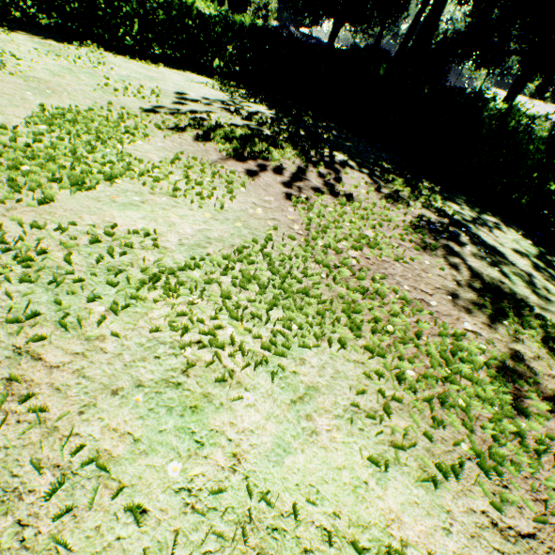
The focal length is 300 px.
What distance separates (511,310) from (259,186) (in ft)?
13.5

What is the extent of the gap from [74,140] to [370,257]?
476 cm

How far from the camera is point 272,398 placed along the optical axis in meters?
2.25

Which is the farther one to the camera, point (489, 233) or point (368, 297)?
point (489, 233)

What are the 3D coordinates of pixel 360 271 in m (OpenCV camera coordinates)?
(1.01, -0.08, 3.72)

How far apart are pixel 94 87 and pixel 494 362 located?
30.6ft

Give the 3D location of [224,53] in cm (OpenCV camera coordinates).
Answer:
(-231, -982, 1285)

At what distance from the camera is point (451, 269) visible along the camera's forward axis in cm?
461

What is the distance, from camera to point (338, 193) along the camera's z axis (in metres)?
5.76

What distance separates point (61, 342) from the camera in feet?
6.75

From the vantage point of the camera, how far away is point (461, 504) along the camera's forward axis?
202cm

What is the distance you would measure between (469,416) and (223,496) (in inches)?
80.1

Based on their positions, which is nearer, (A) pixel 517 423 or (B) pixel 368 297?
(A) pixel 517 423

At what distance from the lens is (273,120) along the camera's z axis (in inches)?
340

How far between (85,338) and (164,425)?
86 cm

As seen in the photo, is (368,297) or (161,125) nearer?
(368,297)

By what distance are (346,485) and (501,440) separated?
1400 mm

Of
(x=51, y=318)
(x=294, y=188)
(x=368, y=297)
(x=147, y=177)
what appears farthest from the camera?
(x=294, y=188)

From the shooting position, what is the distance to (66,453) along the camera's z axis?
1.63 meters

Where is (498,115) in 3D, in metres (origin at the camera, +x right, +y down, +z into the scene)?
(6.09, -4.47, 8.32)

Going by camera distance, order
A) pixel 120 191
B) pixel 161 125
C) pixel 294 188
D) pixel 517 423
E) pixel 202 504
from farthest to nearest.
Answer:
1. pixel 161 125
2. pixel 294 188
3. pixel 120 191
4. pixel 517 423
5. pixel 202 504

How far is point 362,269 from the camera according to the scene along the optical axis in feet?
12.2

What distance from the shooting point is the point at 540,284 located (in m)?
5.05
